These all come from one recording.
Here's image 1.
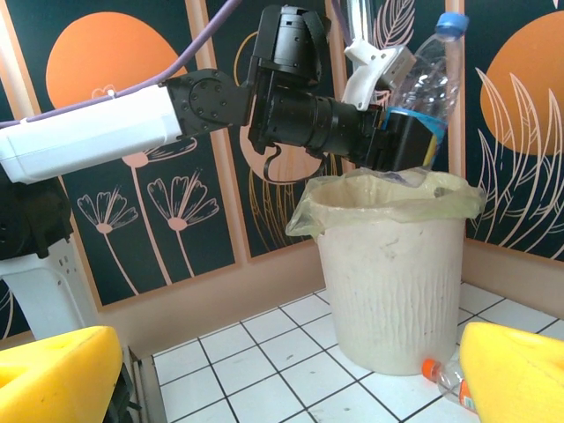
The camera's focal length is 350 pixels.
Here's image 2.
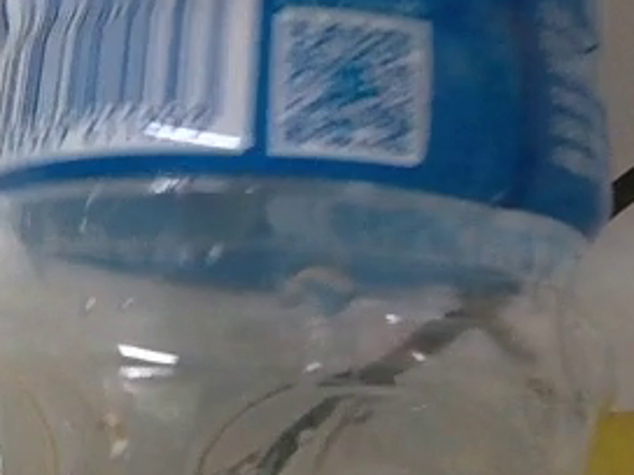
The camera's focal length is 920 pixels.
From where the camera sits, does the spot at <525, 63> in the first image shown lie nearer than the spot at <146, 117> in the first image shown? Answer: no
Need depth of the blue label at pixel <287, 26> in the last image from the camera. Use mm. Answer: ~69 millimetres
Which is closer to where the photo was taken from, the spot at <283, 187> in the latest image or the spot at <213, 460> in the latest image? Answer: the spot at <283, 187> in the latest image
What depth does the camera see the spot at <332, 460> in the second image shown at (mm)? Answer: ~89 millimetres
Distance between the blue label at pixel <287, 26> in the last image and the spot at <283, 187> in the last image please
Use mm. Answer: ~13 millimetres
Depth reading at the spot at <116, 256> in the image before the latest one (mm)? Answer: ~735 millimetres
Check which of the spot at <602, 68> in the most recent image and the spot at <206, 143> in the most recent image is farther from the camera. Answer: the spot at <602, 68> in the most recent image
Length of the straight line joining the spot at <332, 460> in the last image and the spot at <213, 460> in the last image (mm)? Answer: ~11 millimetres
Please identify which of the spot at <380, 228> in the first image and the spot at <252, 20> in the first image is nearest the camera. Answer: the spot at <380, 228> in the first image
